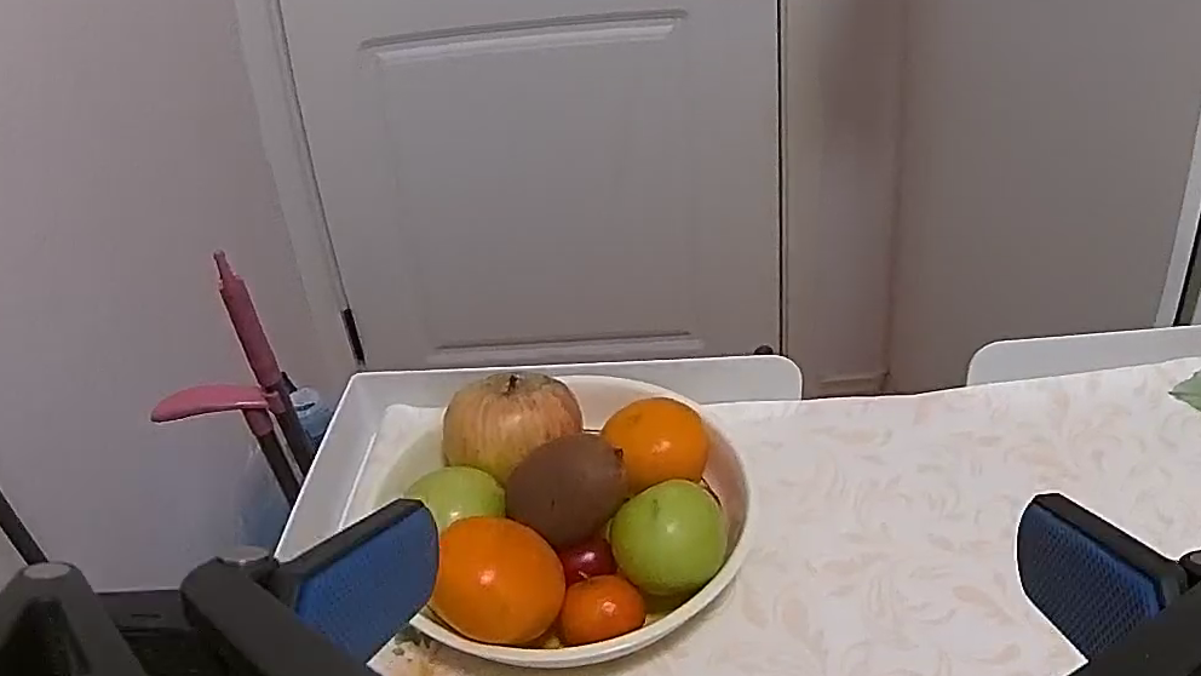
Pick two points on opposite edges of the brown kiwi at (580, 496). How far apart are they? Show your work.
Actual span ≈ 4.8 cm
Endpoints: (529, 455), (609, 520)
Span in the image = √((609 - 529)² + (520 - 455)²) = 103 px
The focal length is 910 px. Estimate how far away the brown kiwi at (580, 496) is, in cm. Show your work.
Depth = focal length × actual span / span in the image = 910 × 4.8 / 103 = 42.4 cm
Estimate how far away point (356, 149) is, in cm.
133.3
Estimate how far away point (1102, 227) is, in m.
0.714
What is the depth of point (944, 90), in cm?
113.6
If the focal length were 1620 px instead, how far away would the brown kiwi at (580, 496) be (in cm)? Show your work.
Depth = focal length × actual span / span in the image = 1620 × 4.8 / 103 = 75.5 cm
